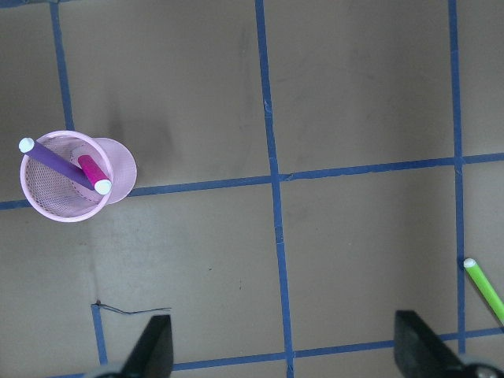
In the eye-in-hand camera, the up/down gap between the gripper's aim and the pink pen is 4.6cm up.
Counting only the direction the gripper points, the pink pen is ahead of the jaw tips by 19.8cm.
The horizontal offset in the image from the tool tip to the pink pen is 16.2cm to the left.
